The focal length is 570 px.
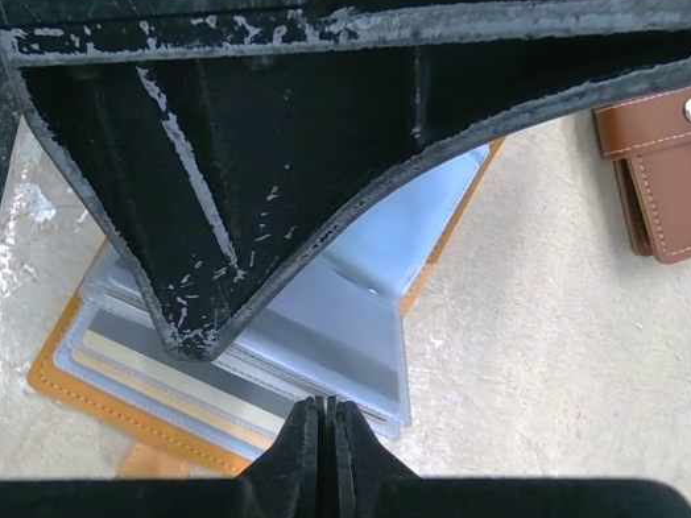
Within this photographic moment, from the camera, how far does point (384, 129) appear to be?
0.298 ft

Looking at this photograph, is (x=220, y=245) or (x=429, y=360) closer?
(x=220, y=245)

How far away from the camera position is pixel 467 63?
0.272 feet

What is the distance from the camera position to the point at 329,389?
0.494 ft

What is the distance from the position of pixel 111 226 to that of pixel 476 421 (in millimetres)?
163

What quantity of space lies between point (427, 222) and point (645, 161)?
0.09 metres

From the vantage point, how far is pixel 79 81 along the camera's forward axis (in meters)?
0.09

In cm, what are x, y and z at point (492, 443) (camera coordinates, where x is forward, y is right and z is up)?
(22.2, 5.8, -7.3)

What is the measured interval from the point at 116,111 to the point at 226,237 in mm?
29

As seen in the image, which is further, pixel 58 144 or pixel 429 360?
pixel 429 360

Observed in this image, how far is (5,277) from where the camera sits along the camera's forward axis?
18.2cm

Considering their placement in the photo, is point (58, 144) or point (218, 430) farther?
point (218, 430)

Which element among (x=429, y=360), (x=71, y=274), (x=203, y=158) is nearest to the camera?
(x=203, y=158)

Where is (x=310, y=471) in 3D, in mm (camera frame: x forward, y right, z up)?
(88, -6, -33)

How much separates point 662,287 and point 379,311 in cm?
12.9

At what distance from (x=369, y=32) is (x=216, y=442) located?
0.446 feet

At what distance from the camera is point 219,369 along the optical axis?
14.9cm

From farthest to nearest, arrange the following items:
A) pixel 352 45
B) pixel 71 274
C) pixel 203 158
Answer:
pixel 71 274, pixel 203 158, pixel 352 45

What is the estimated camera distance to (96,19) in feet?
0.26

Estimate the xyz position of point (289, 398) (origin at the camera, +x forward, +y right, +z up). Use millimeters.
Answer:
(151, -15, -37)

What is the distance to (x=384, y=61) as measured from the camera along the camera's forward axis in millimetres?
86

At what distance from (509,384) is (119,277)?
0.15 meters

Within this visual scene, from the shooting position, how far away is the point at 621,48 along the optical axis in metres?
0.07
